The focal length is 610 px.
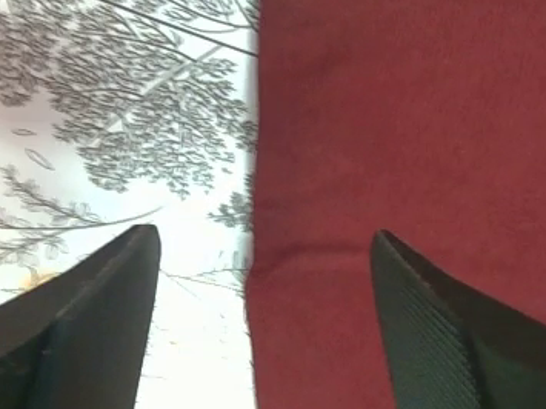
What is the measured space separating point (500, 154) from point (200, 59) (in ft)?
0.318

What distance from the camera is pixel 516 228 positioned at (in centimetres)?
20.2

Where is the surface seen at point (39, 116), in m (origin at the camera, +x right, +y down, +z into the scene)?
(-0.069, -0.026, 0.176)

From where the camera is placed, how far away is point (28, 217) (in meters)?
0.194

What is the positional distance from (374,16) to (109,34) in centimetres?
7.4

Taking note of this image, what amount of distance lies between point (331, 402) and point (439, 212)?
0.301 ft

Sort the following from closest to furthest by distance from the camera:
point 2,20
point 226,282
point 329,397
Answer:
1. point 2,20
2. point 226,282
3. point 329,397

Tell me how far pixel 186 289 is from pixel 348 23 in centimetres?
10.5

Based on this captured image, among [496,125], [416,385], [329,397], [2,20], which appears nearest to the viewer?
[416,385]

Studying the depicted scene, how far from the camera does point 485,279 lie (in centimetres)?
21.3

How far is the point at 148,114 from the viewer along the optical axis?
178 millimetres

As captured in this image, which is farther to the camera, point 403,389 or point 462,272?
point 462,272

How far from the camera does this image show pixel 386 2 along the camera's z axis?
16.3cm

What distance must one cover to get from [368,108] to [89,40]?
3.25 inches

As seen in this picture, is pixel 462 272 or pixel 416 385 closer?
pixel 416 385

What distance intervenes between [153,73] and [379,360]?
5.33 inches

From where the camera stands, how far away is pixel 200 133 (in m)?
0.181

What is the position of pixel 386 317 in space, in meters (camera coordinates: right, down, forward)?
(0.023, 0.023, 0.126)

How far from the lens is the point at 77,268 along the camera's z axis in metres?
0.112

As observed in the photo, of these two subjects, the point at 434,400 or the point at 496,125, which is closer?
the point at 434,400

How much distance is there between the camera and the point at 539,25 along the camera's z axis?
16.7 cm

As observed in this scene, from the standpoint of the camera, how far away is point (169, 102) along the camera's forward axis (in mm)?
176

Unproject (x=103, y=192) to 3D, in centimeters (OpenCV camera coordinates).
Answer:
(-5.4, -0.4, 19.1)
